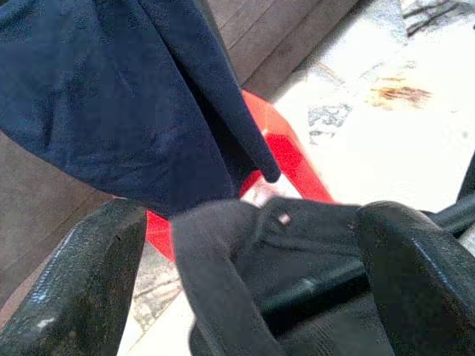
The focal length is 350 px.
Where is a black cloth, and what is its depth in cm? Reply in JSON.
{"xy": [110, 83], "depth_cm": 25.1}
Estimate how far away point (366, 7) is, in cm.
99.6
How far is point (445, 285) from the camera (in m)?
0.06
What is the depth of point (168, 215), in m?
0.38
